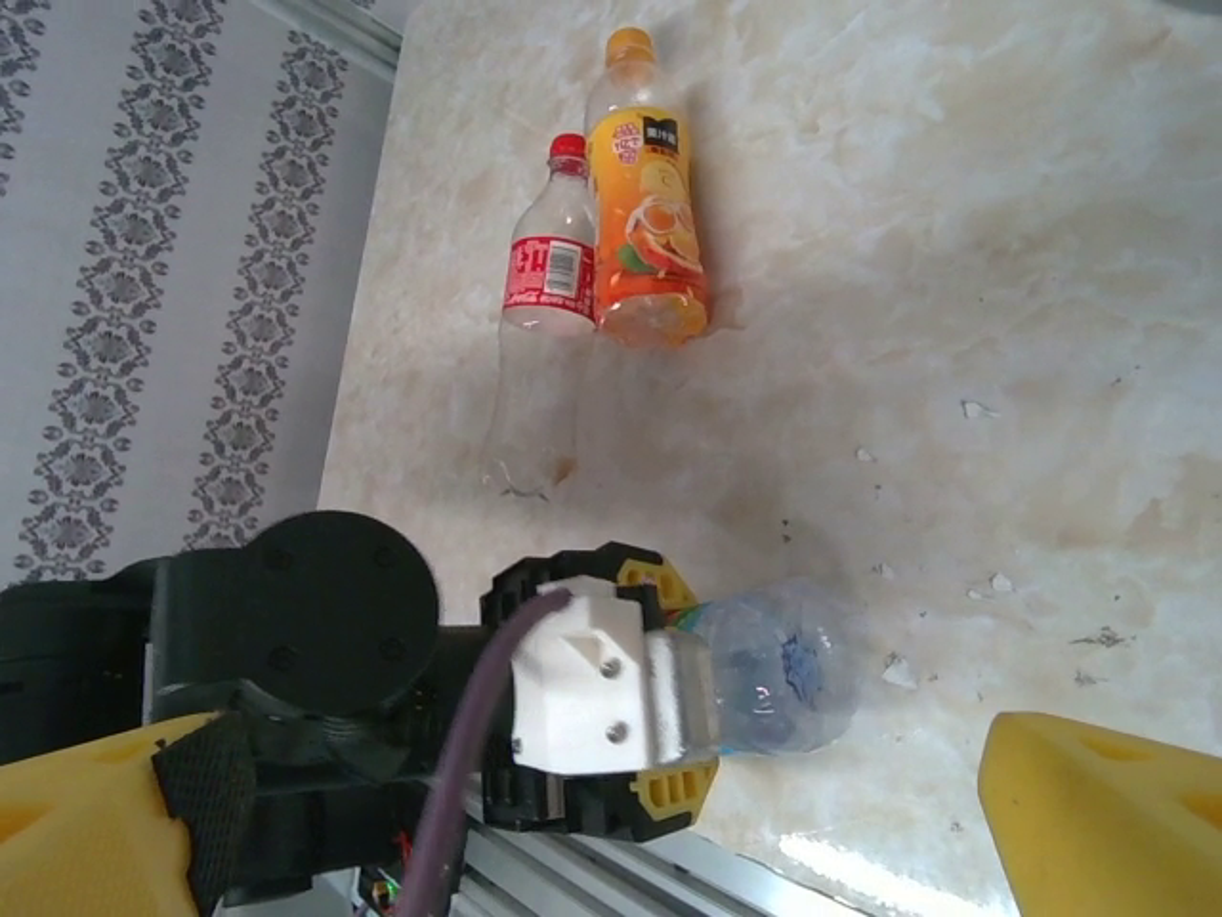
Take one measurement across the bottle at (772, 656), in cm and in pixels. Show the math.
True span ≈ 6.8 cm
Endpoints: (756, 593), (798, 752)
Span in the image = sqrt((798 - 756)^2 + (752 - 593)^2) = 164 px
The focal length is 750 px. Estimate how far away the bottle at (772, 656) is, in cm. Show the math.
Distance from the camera = focal length * true span / span in the image = 750 * 6.8 / 164 = 31.1 cm
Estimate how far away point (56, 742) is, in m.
0.21
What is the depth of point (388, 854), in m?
0.54
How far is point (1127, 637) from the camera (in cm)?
26.0
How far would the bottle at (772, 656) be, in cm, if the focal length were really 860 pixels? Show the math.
Distance from the camera = focal length * true span / span in the image = 860 * 6.8 / 164 = 35.7 cm
